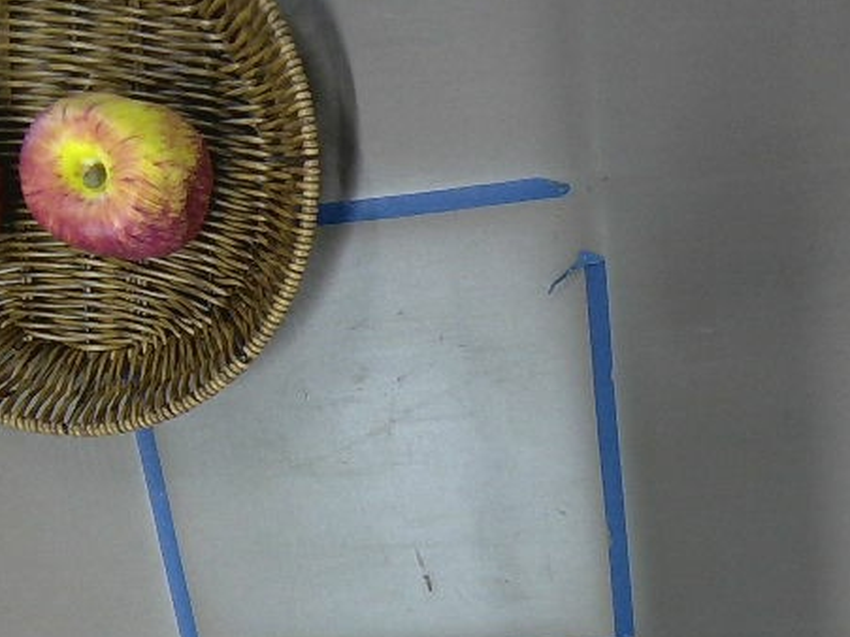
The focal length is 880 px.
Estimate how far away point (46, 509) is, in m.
0.47
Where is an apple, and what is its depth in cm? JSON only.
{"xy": [114, 166], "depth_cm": 34.6}
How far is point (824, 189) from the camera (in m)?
0.39
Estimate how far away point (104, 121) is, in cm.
34.2
